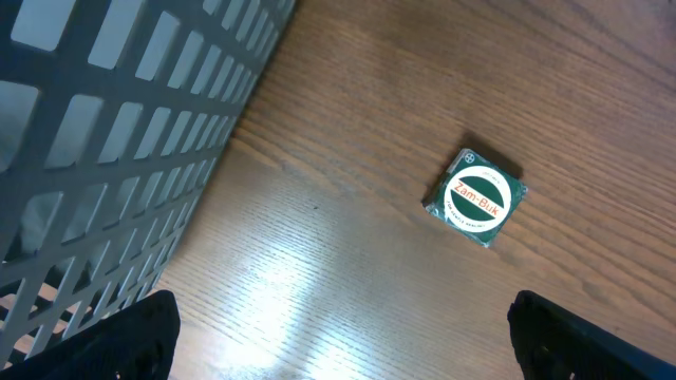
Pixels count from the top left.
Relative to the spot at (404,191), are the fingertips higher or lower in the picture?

In the picture, the fingertips appear lower than the spot at (404,191).

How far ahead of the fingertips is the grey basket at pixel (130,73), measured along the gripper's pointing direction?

Around 5.9 centimeters forward.

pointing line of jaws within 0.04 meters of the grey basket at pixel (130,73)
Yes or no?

No

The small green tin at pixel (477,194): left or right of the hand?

Right.

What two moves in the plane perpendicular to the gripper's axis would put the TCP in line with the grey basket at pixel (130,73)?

The sideways and vertical offset from the gripper's axis to the grey basket at pixel (130,73) is 7.6 centimeters left and 5.6 centimeters up.

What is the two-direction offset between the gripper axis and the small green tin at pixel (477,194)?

Move the gripper 11.6 centimeters right and 5.7 centimeters down.

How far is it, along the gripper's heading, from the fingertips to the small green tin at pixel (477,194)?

About 18.7 centimeters, forward only.

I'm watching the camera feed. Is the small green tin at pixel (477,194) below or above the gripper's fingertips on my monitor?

The small green tin at pixel (477,194) appears above the gripper's fingertips in the picture.

